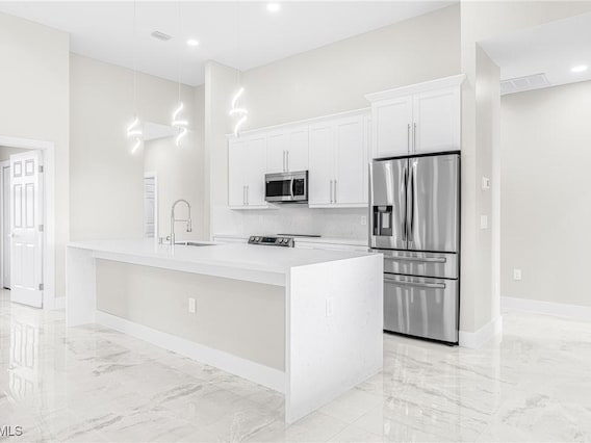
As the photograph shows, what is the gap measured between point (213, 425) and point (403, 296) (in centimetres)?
234

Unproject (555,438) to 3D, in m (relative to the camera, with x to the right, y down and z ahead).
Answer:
(1.36, 1.14, 2.21)

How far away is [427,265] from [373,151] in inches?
50.6

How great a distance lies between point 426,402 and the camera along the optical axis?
2596 mm

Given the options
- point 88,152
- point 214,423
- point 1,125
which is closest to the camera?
point 214,423

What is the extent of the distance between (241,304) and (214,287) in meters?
0.31

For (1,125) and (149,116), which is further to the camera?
(149,116)

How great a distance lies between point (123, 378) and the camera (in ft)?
9.58

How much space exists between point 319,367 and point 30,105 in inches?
180

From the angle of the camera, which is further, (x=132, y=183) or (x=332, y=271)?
(x=132, y=183)

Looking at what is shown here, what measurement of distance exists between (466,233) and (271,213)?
2.96 metres

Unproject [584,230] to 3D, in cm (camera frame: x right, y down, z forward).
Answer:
(330, 10, 485)

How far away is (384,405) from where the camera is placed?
8.41 ft

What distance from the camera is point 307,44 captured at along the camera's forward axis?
17.7 ft

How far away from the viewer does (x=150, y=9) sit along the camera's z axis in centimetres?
449

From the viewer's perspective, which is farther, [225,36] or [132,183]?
[132,183]

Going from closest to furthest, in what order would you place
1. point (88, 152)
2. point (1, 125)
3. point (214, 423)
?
1. point (214, 423)
2. point (1, 125)
3. point (88, 152)

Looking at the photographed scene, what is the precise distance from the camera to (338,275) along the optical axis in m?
2.68

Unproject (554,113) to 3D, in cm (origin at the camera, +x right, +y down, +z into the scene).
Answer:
(308, -128, 503)

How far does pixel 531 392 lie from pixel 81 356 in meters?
3.37

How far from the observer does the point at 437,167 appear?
12.5ft

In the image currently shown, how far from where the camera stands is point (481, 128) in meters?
3.92

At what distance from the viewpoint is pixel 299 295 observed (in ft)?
7.78
